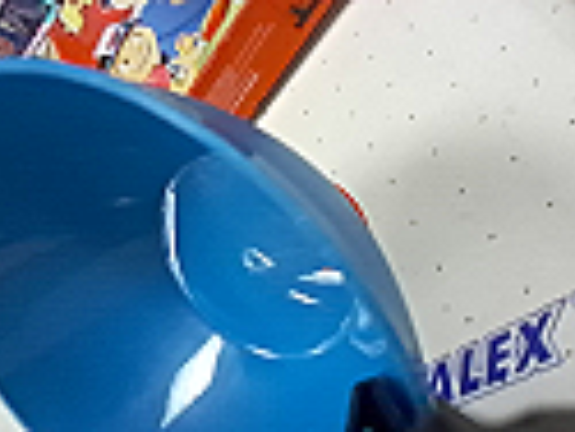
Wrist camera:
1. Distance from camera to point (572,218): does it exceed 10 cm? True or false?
true
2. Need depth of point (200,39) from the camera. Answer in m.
It's about 0.253 m away.
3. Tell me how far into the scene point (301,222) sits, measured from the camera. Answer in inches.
Somewhere near 3.0 in.
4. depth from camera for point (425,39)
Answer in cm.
Roughly 21.5 cm.
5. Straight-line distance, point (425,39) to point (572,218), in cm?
Somewhere around 12.1 cm.
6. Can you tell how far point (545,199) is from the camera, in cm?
Maybe 15.7 cm.
